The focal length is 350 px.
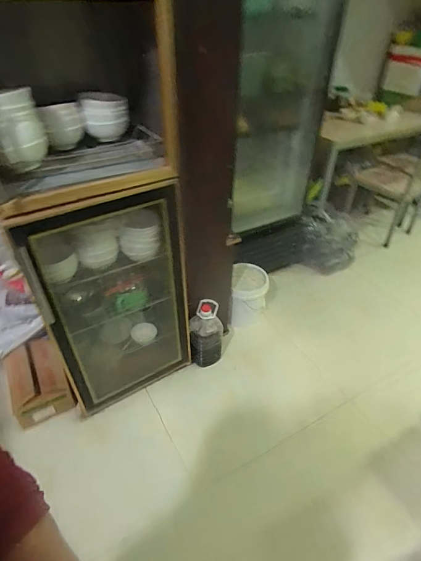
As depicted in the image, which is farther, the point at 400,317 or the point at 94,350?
the point at 400,317

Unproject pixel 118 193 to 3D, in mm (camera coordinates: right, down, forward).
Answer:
(-273, -259, 1036)

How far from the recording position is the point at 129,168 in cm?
107.1

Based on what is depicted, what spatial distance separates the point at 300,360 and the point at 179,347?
0.649 metres

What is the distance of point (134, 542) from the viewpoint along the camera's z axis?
1.267 metres

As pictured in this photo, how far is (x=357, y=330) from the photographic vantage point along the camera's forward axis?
211.5 cm

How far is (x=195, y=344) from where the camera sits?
168.6cm

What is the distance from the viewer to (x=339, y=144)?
7.723ft

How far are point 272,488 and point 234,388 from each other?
45.7 centimetres

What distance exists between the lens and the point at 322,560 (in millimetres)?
1159

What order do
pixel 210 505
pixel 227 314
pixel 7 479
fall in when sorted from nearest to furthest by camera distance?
pixel 7 479, pixel 210 505, pixel 227 314

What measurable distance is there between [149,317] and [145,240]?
1.539ft

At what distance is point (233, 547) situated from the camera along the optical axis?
122.6 centimetres

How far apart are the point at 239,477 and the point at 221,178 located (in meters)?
1.216

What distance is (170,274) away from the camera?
140.5cm

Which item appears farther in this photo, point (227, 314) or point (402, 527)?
point (227, 314)

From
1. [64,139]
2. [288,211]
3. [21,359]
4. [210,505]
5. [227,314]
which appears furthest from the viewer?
[288,211]

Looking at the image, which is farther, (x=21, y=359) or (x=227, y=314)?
(x=227, y=314)

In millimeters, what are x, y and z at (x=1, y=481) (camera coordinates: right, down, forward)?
(-202, 194, 338)

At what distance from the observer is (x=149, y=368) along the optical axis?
162.3cm

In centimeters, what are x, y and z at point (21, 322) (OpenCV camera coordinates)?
(-89.8, 20.1, 166.0)

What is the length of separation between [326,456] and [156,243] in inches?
42.17

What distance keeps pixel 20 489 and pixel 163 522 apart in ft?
3.907
